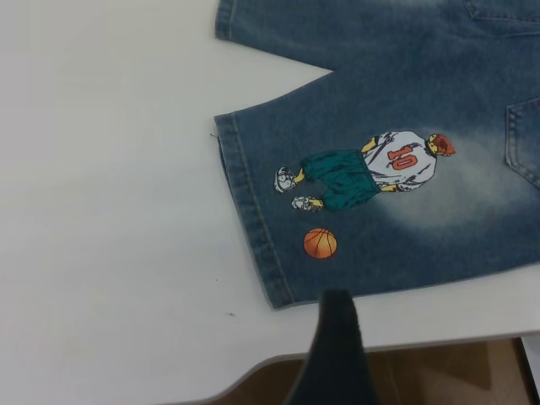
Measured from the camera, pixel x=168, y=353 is 385 mm away.
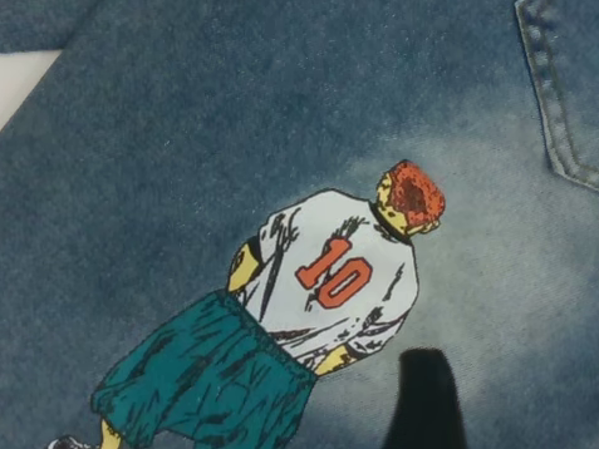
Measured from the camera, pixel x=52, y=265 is 209 mm away.
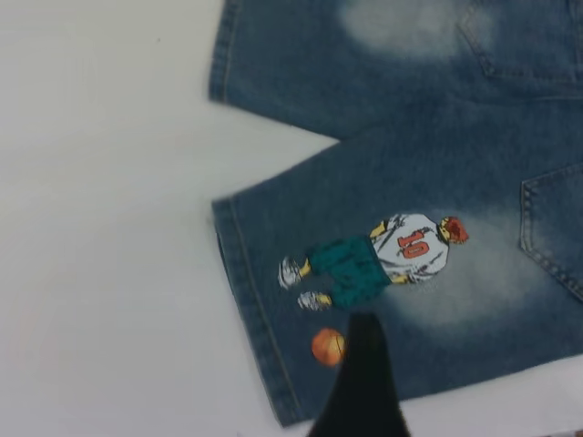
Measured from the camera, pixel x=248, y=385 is 416 mm away.
